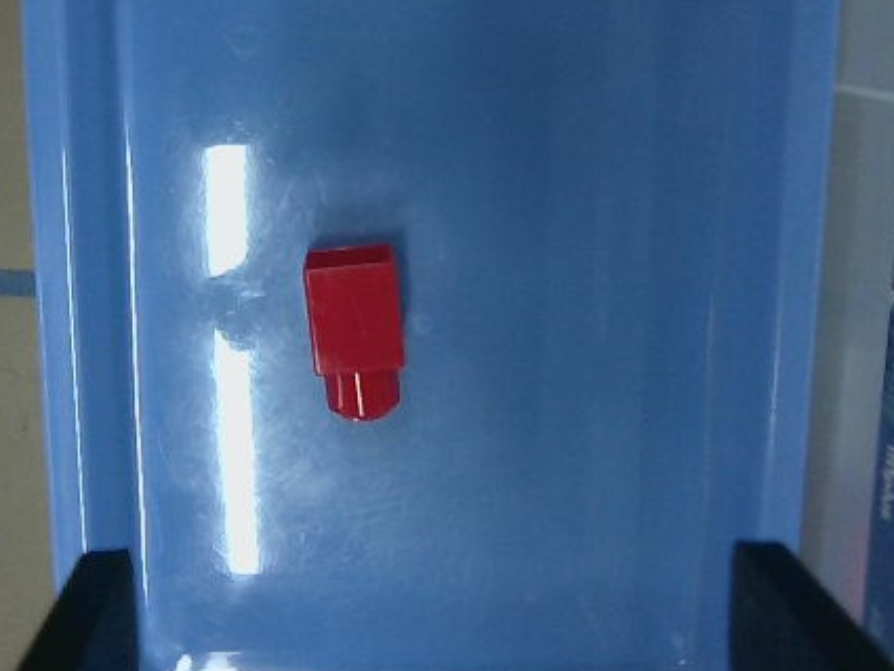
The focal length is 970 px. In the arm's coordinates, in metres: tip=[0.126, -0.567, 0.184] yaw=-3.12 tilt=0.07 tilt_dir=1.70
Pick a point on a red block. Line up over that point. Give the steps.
Red block: at (354, 331)
Where the gripper would land: (385, 312)
Gap right in the image ≈ -0.010 m
Gap up in the image ≈ -0.007 m
Image right, in the arm's axes = (cos(yaw), sin(yaw)) = (cos(-3.12), sin(-3.12)) = (-1.000, -0.022)
Image up, in the arm's axes = (-sin(yaw), cos(yaw)) = (0.022, -1.000)
Move = gap right × image right + gap up × image up = -0.010 × (-1.000, -0.022) + (-0.007) × (0.022, -1.000) = (0.010, 0.007) m
Goal = tip + move = (0.126, -0.567) + (0.010, 0.007) = (0.136, -0.560) m
Length of the move = √(0.010² + 0.007²) = 0.012 m
Lined up before moving (within 0.02 m)? 0.012 < 0.02, so yes
